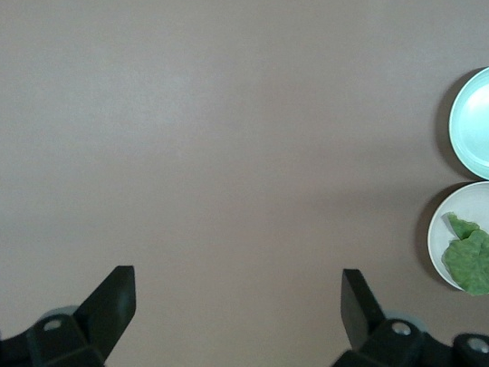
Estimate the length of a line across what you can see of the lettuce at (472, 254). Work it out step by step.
True span ≈ 12.7 cm
Endpoints: (472, 222), (472, 294)
Span in pixels = 294 - 222 = 72 px
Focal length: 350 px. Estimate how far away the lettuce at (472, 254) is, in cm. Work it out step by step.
Depth = focal length × true span / span in pixels = 350 × 12.7 / 72 = 61.7 cm
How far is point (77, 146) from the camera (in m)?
0.605
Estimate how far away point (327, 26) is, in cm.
58.3
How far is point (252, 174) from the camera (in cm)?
60.8
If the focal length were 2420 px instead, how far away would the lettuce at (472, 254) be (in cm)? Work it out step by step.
Depth = focal length × true span / span in pixels = 2420 × 12.7 / 72 = 426.9 cm
